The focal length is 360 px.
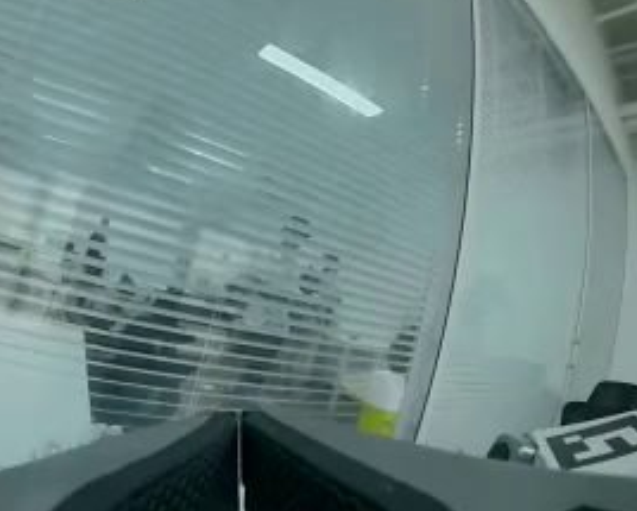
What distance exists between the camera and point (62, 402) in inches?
14.75

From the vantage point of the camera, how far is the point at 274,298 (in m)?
0.563

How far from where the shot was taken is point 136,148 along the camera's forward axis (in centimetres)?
42.3

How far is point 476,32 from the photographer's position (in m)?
0.935

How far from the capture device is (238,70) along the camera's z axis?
51.0cm

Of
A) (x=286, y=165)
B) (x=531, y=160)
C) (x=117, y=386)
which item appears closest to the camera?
(x=117, y=386)

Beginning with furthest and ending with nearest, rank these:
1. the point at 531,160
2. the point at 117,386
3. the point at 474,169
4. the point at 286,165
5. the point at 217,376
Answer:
the point at 531,160, the point at 474,169, the point at 286,165, the point at 217,376, the point at 117,386

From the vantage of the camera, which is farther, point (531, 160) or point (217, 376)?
point (531, 160)

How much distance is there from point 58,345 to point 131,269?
14.1cm

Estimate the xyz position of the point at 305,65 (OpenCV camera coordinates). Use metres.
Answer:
(-0.012, -0.331, 0.585)

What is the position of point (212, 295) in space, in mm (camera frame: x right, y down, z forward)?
(-151, 60, 500)

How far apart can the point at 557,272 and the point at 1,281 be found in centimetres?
159.4

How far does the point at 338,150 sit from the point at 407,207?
0.201m

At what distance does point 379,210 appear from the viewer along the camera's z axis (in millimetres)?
691

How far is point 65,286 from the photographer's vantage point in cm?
37.5

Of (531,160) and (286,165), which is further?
(531,160)

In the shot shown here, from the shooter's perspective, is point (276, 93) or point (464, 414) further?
point (464, 414)

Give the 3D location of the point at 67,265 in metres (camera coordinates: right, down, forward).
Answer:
(-0.310, 0.014, 0.376)

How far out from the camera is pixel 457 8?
0.891 m

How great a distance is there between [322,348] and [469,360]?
0.481 m

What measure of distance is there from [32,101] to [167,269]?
29.1 cm

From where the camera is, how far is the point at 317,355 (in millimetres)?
620
